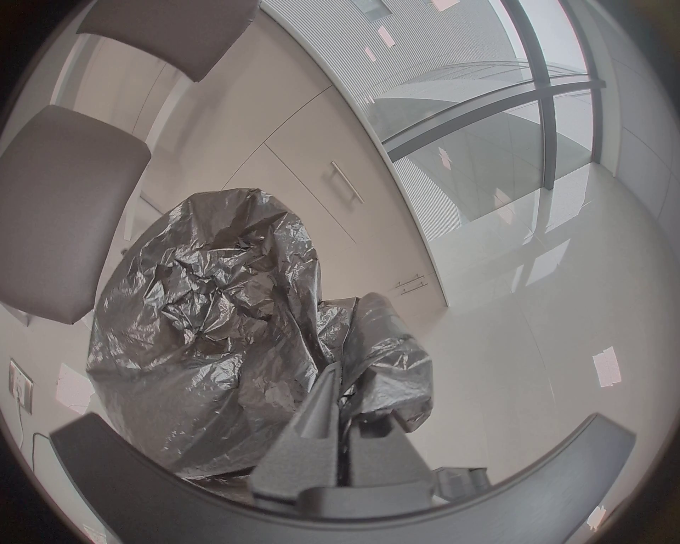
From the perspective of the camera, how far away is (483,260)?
1.05 m

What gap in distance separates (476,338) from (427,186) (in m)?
0.95

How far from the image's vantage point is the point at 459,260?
3.826 ft

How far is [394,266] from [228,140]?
73.8 cm

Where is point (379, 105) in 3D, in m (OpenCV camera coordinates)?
(0.198, -0.821, 0.692)

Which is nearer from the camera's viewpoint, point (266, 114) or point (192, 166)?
point (266, 114)

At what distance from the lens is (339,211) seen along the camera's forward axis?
1.857ft

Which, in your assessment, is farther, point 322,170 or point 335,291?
point 335,291

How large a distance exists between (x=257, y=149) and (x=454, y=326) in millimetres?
1268

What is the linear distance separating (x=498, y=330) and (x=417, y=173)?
102.1cm

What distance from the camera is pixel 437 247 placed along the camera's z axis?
133.1 centimetres

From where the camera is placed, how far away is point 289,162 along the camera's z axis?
0.44 metres

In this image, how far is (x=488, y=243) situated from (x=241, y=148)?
150.1 cm

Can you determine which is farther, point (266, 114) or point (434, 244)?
point (434, 244)

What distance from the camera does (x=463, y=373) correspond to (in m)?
0.81

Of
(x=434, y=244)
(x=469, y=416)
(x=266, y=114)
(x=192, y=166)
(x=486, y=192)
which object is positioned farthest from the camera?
(x=434, y=244)

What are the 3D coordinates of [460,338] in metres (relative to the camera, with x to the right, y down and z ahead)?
(0.713, 0.389, 0.925)

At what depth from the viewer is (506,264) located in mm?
937

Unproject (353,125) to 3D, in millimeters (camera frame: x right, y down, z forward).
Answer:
(35, -358, 371)

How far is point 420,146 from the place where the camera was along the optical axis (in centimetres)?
75.1

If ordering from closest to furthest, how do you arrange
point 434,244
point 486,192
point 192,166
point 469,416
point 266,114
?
point 266,114 < point 192,166 < point 469,416 < point 486,192 < point 434,244

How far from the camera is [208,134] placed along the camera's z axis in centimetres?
34.6

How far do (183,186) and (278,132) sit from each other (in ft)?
1.20
